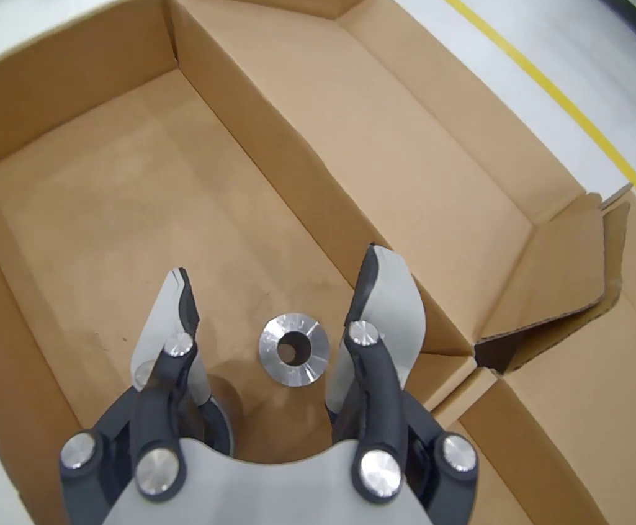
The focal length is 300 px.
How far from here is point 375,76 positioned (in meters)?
0.29

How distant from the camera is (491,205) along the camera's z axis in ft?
0.88

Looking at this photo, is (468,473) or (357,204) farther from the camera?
(357,204)

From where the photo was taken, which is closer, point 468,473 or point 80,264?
point 468,473

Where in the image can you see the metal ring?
(293, 349)

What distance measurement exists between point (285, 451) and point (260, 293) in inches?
4.08

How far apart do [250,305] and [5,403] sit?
141 mm

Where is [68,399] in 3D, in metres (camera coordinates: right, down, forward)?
(-0.160, 0.088, 0.165)

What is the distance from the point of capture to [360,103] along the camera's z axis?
23.4 cm

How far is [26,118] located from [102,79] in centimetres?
6.3

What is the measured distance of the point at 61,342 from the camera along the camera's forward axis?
0.17m

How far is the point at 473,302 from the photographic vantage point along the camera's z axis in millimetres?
170

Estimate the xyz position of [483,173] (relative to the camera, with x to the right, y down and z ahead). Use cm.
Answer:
(15.5, -8.5, 29.7)

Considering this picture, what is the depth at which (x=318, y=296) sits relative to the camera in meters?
0.21

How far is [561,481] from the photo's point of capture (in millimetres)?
159

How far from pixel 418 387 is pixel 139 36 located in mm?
305

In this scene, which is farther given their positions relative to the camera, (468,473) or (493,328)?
(493,328)

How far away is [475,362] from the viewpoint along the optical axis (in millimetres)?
154
